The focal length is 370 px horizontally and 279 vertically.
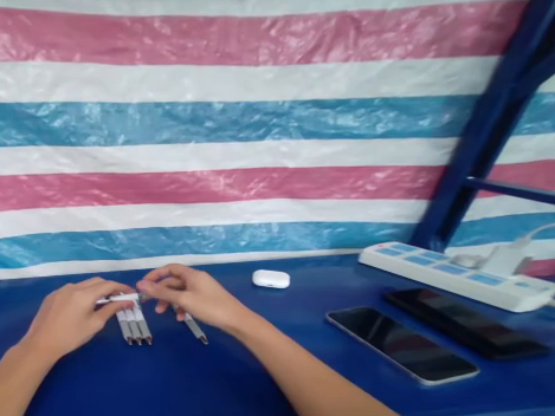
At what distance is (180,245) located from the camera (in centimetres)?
67.9

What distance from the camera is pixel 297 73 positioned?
66.2 cm

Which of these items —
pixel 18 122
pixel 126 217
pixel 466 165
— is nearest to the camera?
pixel 18 122

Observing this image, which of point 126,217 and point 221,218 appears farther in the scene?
point 221,218

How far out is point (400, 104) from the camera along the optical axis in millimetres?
727

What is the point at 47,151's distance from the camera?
0.508m

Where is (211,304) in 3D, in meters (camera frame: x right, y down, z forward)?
(-0.059, 0.130, 0.382)

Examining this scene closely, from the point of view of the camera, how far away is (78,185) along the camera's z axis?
1.797 feet

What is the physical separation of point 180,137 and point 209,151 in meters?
0.057

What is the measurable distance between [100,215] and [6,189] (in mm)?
159

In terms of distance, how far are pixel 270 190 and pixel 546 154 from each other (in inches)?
17.17

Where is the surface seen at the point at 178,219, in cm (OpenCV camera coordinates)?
(-16.2, 1.9, 65.8)

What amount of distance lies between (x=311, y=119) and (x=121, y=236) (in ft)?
1.251

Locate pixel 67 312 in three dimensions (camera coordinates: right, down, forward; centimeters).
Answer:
(-19.8, 13.4, 32.1)

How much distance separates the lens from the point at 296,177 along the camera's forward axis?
741 millimetres

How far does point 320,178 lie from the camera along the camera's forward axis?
2.484 ft

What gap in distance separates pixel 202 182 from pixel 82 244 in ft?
0.804

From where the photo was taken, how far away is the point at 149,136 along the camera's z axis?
0.582 meters

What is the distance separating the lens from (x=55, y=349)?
0.295 metres

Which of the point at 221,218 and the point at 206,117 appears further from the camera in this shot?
the point at 221,218

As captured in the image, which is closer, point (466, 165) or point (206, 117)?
point (206, 117)

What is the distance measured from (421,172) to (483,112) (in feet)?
0.399

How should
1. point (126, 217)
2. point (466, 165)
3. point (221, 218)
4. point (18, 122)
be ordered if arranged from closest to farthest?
point (18, 122), point (126, 217), point (221, 218), point (466, 165)
